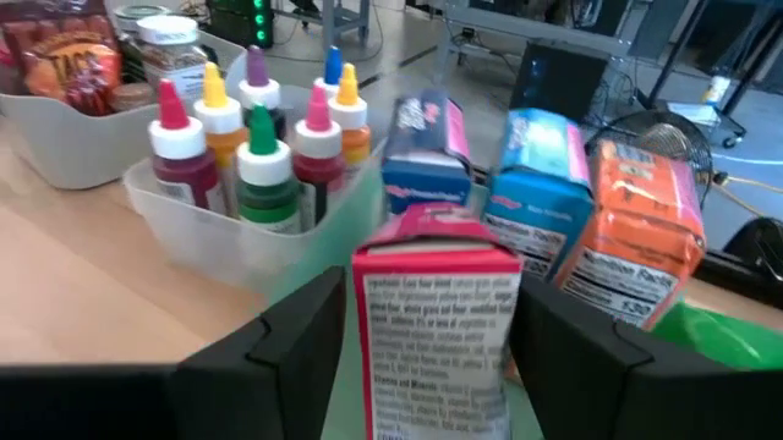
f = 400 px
The lighter blue carton at (536, 183) measures 4.1 centimeters across.
Comparing how far the red-topped carton at (436, 324) and the lighter blue carton at (536, 183) are from the camera, the farther is the lighter blue carton.
The picture puts the orange carton at (644, 220) at a depth of 14.7 centimeters.
